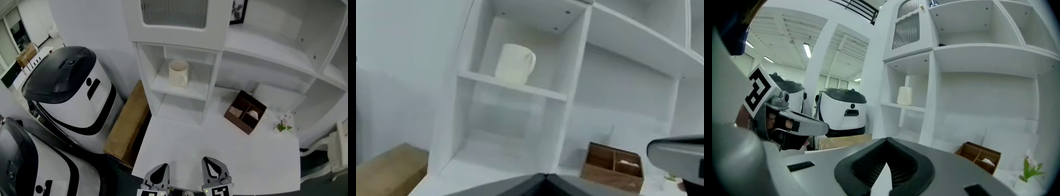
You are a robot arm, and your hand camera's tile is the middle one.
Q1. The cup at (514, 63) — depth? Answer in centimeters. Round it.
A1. 41cm.

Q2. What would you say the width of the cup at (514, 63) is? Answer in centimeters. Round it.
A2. 8cm.

